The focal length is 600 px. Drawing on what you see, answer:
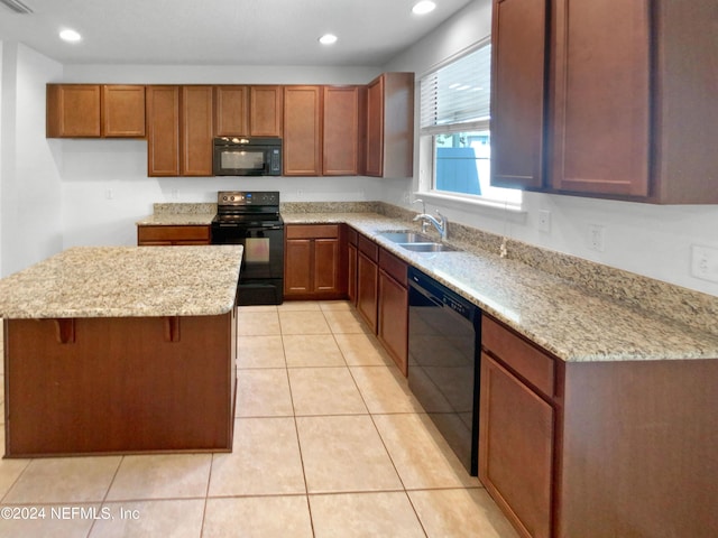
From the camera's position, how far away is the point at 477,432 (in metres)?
2.42

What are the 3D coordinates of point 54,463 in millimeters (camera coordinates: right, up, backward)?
(-1355, -866, -2646)

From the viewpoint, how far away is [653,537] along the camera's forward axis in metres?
1.78

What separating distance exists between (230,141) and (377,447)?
396cm

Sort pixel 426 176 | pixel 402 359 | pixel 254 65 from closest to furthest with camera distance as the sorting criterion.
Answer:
1. pixel 402 359
2. pixel 426 176
3. pixel 254 65

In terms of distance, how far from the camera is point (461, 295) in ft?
8.21

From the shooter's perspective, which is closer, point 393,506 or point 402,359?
point 393,506

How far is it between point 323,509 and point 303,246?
3.74m

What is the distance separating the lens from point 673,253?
207 centimetres

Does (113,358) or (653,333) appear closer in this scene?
(653,333)

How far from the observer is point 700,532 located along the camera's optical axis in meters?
1.79

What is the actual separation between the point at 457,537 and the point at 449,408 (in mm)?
680

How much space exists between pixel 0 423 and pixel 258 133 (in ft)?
12.4

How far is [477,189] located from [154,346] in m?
2.46

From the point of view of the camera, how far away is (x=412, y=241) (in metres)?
4.58

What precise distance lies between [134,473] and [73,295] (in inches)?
32.8

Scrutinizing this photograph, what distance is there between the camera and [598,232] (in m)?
2.52

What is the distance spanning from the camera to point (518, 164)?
8.32 ft

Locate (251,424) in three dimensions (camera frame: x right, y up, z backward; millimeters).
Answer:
(-565, -819, -3137)

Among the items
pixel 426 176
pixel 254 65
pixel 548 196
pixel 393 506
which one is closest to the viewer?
pixel 393 506

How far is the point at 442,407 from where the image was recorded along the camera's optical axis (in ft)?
9.41

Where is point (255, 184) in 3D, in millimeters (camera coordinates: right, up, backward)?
(-1119, 913, -6414)
